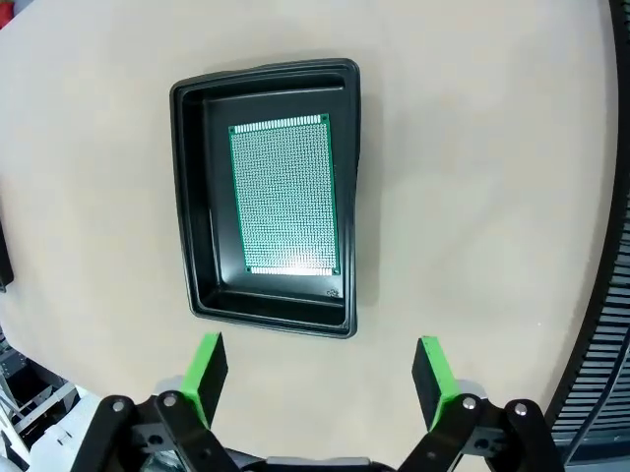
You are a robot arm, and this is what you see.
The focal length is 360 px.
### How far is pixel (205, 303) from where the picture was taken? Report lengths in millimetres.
283

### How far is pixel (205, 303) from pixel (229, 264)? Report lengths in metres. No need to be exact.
0.04

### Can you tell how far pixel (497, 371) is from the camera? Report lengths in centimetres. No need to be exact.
26

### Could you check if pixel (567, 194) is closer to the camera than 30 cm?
yes

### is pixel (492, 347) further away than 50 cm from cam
no

